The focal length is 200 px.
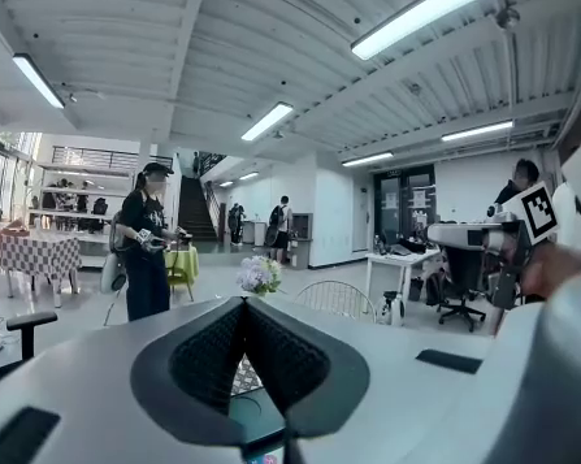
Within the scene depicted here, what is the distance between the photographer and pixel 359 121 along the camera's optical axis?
3097mm

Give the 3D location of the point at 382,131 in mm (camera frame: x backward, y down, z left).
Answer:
(-3468, -1860, -1874)

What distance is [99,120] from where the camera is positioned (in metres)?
2.045

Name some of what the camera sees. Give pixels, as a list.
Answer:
- green box (254,428)

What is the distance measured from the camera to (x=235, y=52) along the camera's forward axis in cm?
143.7

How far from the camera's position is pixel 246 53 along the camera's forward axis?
58.28 inches

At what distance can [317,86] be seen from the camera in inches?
83.80

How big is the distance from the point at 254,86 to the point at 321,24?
1.182 metres

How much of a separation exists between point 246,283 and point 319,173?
4223mm

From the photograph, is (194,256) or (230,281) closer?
(194,256)

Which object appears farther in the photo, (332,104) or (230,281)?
(230,281)

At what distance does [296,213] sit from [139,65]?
416.5cm

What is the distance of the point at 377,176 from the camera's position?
5.484 meters

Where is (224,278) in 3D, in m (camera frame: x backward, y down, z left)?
(-3.345, 0.859, 1.145)

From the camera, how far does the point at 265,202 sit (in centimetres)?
543.0

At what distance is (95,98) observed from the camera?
149.9 cm

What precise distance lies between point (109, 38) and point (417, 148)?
546.9cm

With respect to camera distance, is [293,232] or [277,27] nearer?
[277,27]
